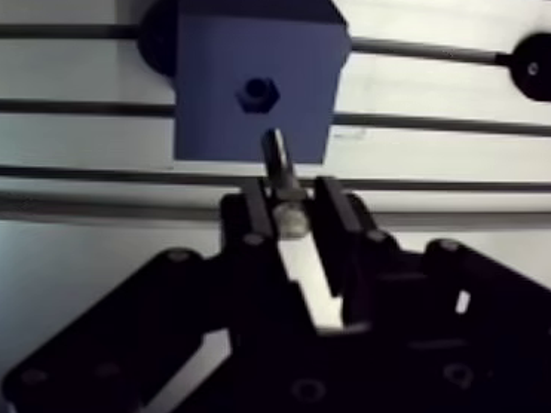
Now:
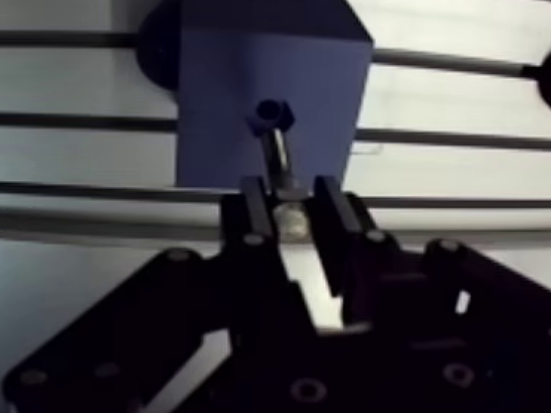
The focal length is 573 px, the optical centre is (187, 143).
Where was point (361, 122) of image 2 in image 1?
[343, 107]
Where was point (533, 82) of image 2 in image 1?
[506, 69]
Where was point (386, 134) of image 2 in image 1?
[368, 119]
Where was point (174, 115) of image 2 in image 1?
[172, 100]
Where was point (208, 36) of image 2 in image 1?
[202, 22]
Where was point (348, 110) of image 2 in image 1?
[327, 91]
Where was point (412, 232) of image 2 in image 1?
[395, 214]
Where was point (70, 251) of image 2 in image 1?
[75, 232]
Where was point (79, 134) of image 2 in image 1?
[85, 120]
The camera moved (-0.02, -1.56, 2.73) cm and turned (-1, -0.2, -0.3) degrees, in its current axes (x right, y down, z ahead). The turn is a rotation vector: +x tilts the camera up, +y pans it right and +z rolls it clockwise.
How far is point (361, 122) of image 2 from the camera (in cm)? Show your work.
In image 1: (343, 107)
Lens distortion: too large to triangulate
Depth by eye ≈ 30.9 cm
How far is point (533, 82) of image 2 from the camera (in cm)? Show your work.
In image 1: (506, 69)
Lens distortion: too large to triangulate
Depth by eye ≈ 29.2 cm
